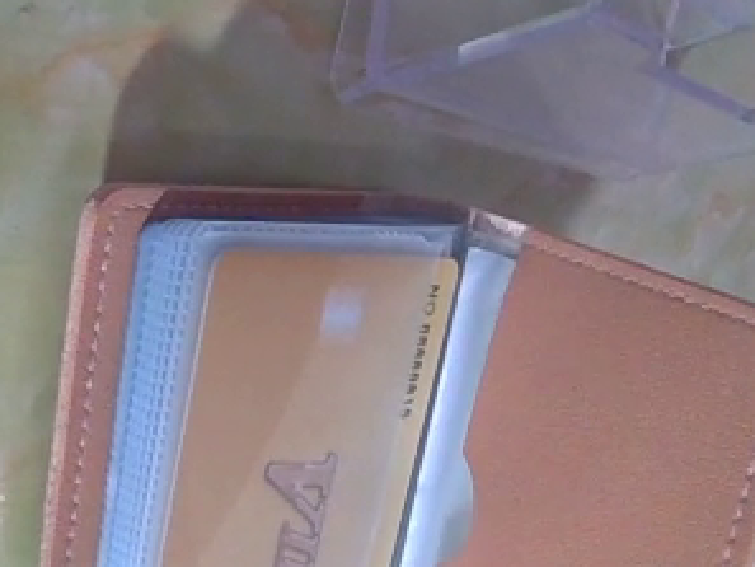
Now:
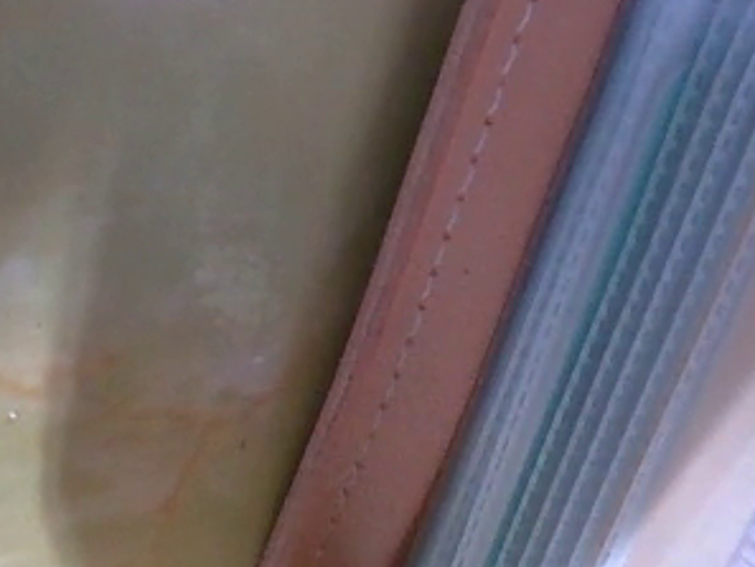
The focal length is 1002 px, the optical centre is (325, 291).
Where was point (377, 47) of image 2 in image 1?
[38, 301]
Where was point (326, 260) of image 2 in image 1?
[24, 409]
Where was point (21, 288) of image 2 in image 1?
out of view
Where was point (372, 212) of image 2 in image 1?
[49, 383]
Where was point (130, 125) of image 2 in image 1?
out of view
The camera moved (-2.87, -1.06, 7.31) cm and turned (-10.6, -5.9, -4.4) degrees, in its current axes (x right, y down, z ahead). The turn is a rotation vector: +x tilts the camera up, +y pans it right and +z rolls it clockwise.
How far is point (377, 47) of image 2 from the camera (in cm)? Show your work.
Match in image 1: (38, 301)
Lens distortion: small
With the camera's turn undone = (38, 301) rotated by (10.6, 5.9, 4.4) degrees = (150, 98)
Disparity in x = 150 - 377 = -227 px
Pixels from centre = 150 - 325 = -175 px
Depth = (focal length * move right - pixels from centre * move ahead) / disparity = (1002 * (-2.87) - (-175) * 7.31) / (-227) = (-2875.74 - (-1279.25)) / (-227) = -1596.49 / (-227) = 7.0 cm
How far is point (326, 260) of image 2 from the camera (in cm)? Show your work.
Match in image 1: (24, 409)
Lens distortion: small
With the camera's turn undone = (24, 409) rotated by (10.6, 5.9, 4.4) degrees = (133, 203)
Disparity in x = 133 - 326 = -193 px
Pixels from centre = 133 - 325 = -192 px
Depth = (focal length * move right - pixels from centre * move ahead) / disparity = (1002 * (-2.87) - (-192) * 7.31) / (-193) = (-2875.74 - (-1403.52)) / (-193) = -1472.22 / (-193) = 7.6 cm
